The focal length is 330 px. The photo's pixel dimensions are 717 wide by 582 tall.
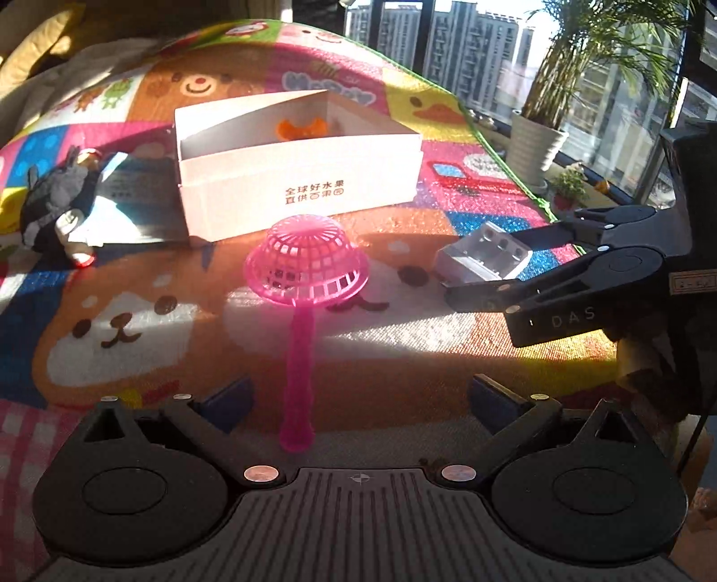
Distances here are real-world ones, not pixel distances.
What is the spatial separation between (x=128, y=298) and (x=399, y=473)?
0.677 feet

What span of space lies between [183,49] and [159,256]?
21.33 inches

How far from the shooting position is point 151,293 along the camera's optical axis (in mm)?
192

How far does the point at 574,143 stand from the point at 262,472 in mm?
2487

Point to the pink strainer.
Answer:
(307, 267)

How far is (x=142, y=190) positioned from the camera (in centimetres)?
20.7

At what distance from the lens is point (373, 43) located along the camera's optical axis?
2.605m

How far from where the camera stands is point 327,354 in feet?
0.577

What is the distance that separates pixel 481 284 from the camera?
18.2 cm

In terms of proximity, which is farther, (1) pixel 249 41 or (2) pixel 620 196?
(2) pixel 620 196

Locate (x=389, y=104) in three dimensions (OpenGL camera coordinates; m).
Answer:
(0.048, 0.309, -0.476)

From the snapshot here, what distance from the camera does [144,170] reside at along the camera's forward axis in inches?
8.55

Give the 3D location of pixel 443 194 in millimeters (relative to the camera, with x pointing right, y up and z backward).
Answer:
(86, 104, -326)

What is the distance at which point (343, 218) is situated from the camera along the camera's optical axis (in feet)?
0.891

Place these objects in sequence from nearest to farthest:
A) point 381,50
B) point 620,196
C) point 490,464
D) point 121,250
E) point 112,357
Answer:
point 490,464, point 112,357, point 121,250, point 620,196, point 381,50

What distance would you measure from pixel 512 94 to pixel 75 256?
271.9cm

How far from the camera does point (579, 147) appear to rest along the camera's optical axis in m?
1.748

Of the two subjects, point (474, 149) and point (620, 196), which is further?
point (620, 196)
